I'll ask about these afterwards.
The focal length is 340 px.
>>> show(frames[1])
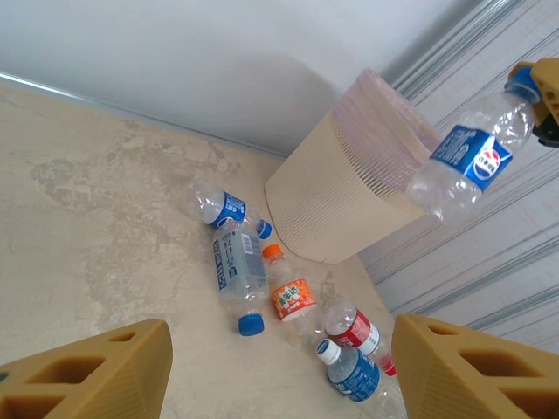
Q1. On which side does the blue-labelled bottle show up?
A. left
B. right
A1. B

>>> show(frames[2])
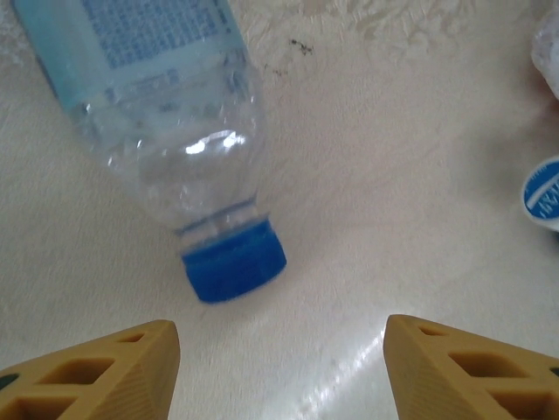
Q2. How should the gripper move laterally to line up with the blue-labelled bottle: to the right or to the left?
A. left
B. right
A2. A

